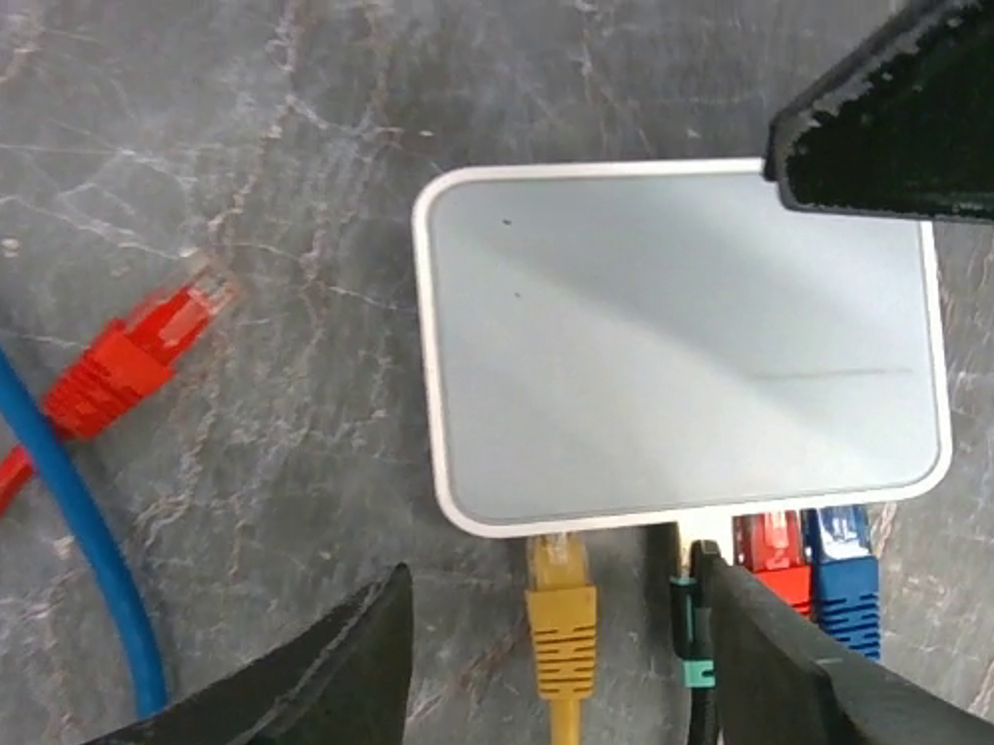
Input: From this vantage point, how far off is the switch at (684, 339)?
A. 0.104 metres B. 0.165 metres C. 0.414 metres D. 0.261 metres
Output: B
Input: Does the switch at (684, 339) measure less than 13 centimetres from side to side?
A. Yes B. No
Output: A
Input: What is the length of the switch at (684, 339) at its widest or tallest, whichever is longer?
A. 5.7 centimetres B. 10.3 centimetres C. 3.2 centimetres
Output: B
